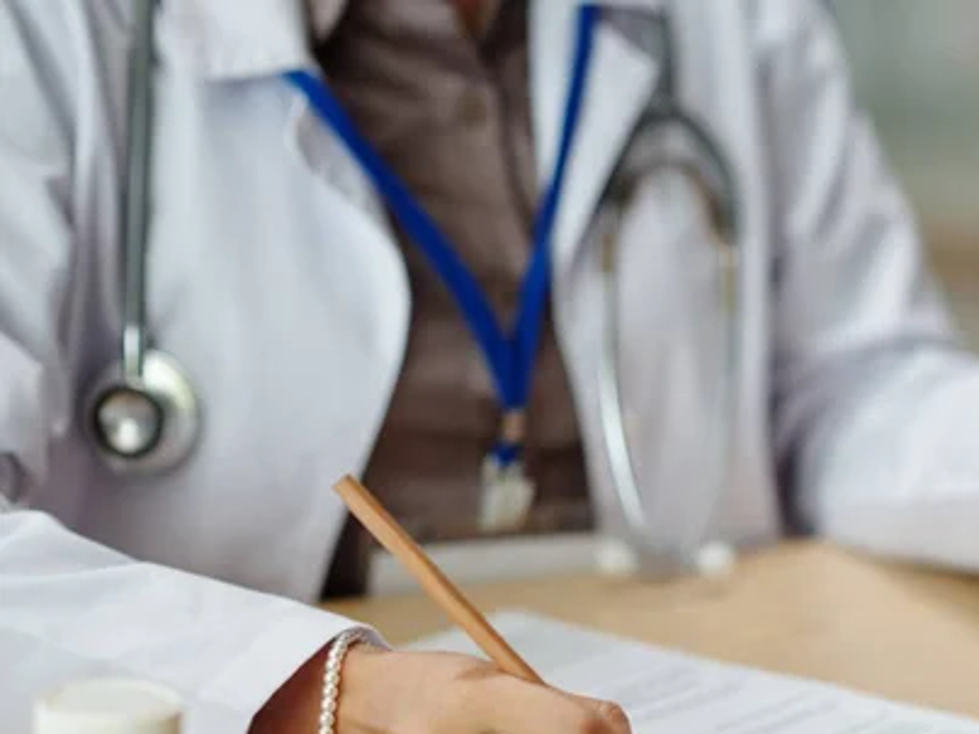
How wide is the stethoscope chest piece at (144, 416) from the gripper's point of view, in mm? Best guess: 44 millimeters.
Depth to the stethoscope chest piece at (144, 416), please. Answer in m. Depth: 1.048 meters.
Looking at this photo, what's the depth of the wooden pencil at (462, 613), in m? 0.844 meters from the camera.
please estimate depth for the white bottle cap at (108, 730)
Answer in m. Roughly 0.692 meters from the viewpoint.
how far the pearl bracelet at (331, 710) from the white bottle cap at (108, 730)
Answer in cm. Just about 16.9 centimeters.
